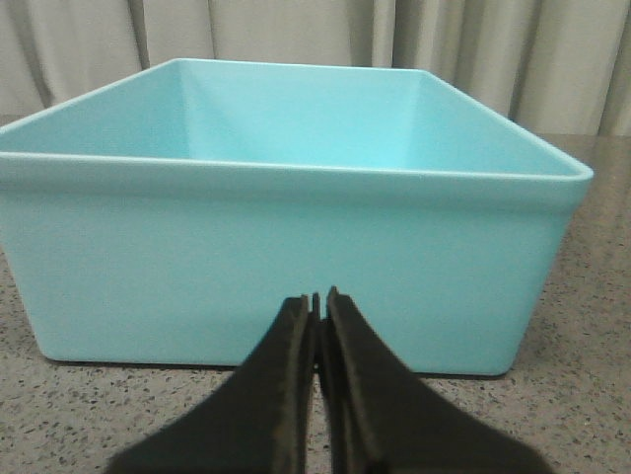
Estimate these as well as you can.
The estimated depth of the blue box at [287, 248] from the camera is 7.6 in.
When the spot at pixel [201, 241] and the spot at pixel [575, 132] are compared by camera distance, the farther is the spot at pixel [575, 132].
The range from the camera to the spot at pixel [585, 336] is 10.2 in.
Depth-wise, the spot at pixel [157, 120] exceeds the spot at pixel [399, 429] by 13.2 in.
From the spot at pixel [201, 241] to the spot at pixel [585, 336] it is 8.1 in.
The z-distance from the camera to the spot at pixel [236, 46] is 25.6 in.
